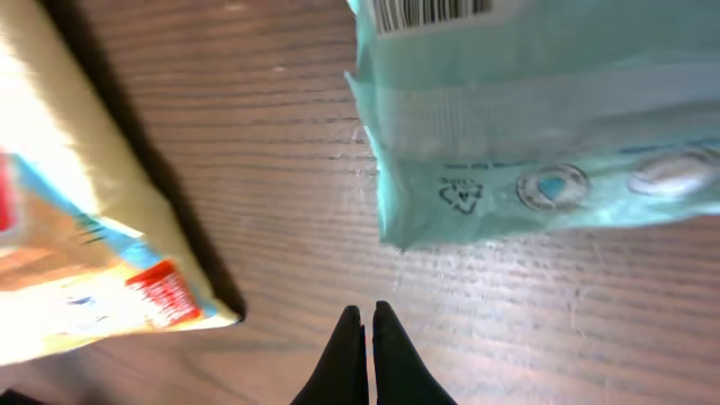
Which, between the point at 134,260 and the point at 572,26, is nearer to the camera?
the point at 572,26

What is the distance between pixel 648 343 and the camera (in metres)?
0.10

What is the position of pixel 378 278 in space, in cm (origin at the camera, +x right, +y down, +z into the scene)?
(0.7, 2.5, 11.9)

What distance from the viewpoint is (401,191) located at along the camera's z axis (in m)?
0.09

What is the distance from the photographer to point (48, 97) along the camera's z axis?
0.326ft

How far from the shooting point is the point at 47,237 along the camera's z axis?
4.42 inches

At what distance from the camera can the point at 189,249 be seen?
137 mm

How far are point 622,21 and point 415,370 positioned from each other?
0.235 feet

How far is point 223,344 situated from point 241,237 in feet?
0.26

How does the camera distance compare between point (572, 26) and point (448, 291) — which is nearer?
point (572, 26)

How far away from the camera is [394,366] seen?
0.06 meters

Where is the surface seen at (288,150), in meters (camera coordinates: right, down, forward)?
(-0.019, -0.014, 0.105)

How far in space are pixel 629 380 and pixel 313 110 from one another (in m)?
0.12

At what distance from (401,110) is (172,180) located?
8.9cm

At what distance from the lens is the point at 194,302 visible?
0.13 meters

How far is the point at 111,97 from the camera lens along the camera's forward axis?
0.12m

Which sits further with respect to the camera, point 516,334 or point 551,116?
point 516,334

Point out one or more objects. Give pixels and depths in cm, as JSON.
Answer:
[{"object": "wooden counter", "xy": [281, 113], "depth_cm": 9.9}, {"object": "teal packet", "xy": [540, 146], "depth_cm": 7.5}]
